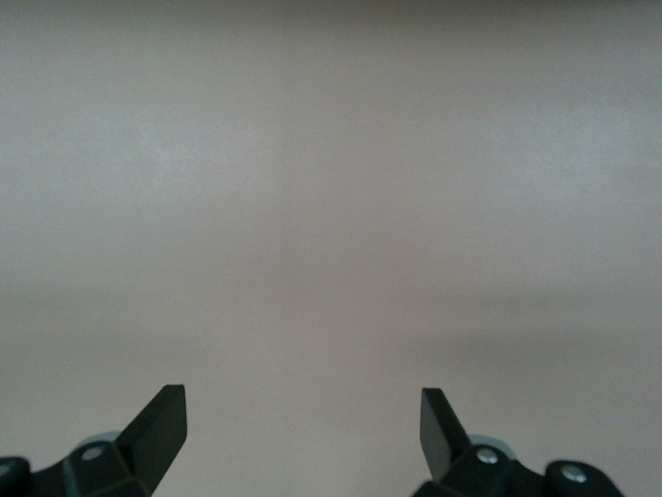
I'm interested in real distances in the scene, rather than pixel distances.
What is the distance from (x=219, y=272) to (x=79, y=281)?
0.21m

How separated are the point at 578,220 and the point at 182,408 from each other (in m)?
0.59

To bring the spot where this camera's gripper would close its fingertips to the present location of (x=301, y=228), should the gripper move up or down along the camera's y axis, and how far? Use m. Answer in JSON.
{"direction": "up", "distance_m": 0.091}

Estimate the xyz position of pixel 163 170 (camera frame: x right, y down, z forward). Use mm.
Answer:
(-241, -113, 567)

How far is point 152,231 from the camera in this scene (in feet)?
1.90

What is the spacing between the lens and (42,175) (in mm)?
571

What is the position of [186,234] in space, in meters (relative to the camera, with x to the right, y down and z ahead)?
(-0.212, -0.023, 0.577)

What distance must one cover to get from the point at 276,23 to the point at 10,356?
629 mm

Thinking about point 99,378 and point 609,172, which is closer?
point 609,172

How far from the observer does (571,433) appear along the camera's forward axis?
0.60 metres

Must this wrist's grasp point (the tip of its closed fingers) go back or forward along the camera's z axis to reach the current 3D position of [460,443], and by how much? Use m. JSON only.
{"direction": "back", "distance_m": 0.051}

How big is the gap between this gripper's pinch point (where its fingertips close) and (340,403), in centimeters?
47.3

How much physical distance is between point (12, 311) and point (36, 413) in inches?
6.47

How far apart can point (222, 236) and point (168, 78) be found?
0.23m

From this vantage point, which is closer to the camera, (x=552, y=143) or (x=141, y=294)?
(x=552, y=143)

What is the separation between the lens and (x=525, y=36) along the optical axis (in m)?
0.54

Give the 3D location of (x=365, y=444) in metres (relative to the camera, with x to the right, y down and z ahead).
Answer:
(0.049, 0.299, 0.612)

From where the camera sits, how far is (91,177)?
22.45 inches

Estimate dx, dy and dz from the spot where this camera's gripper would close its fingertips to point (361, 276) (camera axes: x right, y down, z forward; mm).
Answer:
(51, -21, 416)

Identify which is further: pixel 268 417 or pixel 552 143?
pixel 268 417

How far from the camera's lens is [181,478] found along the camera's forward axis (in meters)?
0.62

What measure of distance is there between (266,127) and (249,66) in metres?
0.09

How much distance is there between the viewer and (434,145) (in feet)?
1.82

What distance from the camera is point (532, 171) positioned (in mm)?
557

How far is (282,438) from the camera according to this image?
2.012 ft
